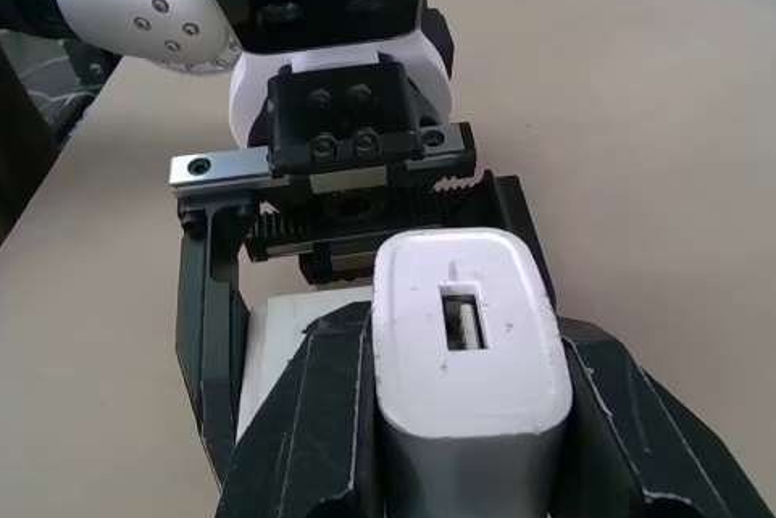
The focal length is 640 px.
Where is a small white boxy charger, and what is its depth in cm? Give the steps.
Pixel: (468, 352)
Endpoints: (384, 428), (564, 417)
Size in the image = √((564 − 384)² + (428 − 417)²) = 180 px
Physical size ≈ 2.0 cm
Depth = focal length × physical size / size in the image = 640 × 2.0 / 180 = 7.1 cm
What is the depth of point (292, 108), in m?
0.14
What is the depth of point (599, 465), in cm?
6.6
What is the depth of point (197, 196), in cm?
14.8
